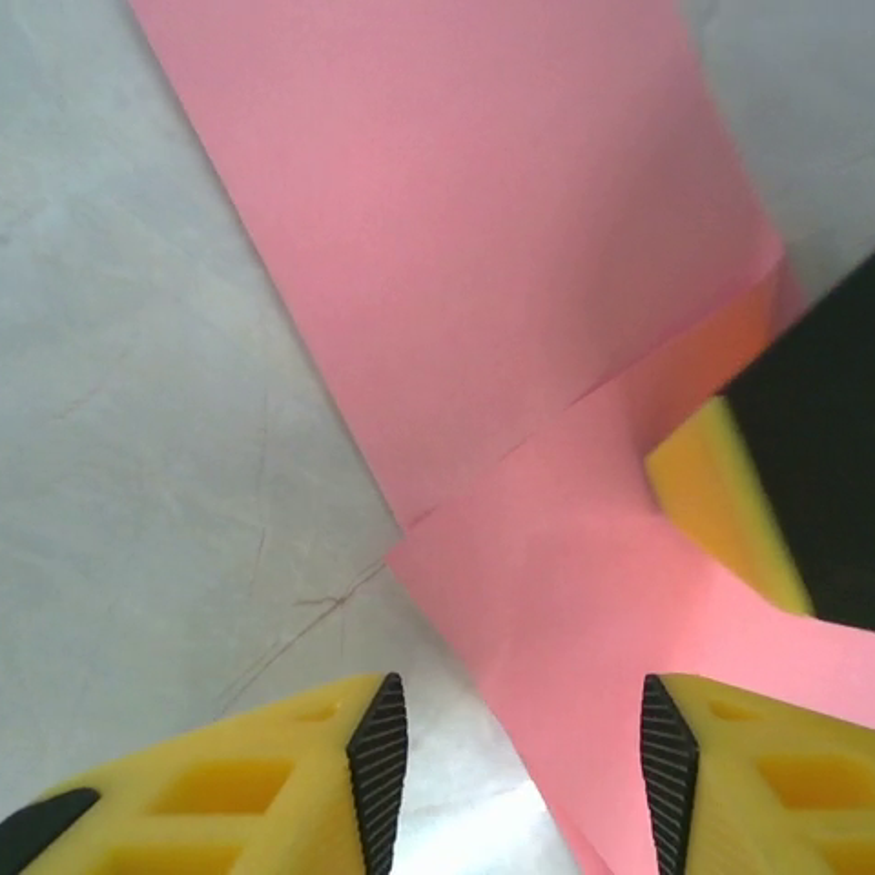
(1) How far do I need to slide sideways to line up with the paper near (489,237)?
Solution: Left 6 millimetres
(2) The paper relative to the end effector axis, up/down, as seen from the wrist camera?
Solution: Up 48 millimetres
